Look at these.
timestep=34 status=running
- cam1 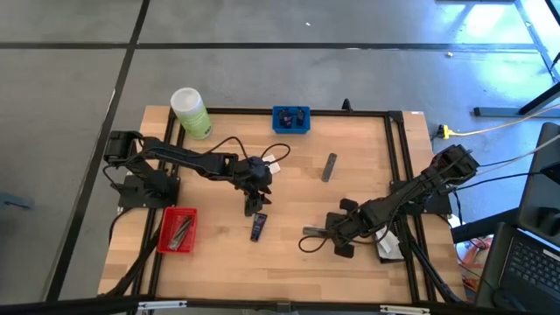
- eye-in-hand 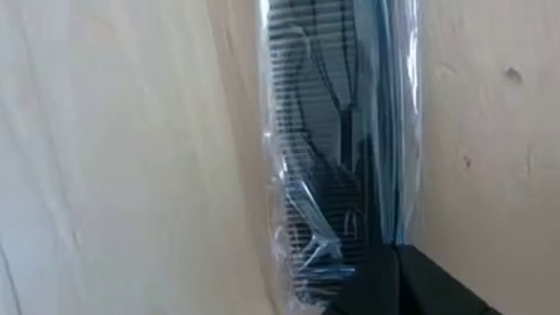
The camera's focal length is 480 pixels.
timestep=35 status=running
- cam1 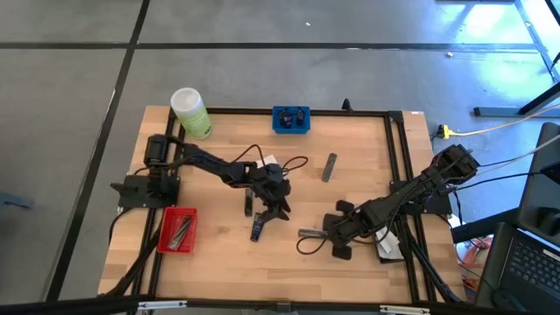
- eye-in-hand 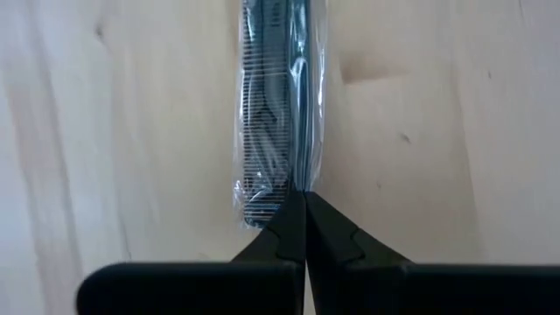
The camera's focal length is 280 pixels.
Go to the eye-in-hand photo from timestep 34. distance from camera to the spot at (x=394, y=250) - 9.8cm.
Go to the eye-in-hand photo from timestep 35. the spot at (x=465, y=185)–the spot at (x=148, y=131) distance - 14.5cm.
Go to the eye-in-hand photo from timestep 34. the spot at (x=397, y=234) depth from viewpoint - 11.2cm.
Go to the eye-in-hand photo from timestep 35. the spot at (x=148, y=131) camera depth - 13.6cm.
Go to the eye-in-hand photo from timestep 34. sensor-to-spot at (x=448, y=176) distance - 11.3cm.
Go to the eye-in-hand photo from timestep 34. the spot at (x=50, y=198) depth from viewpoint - 13.5cm.
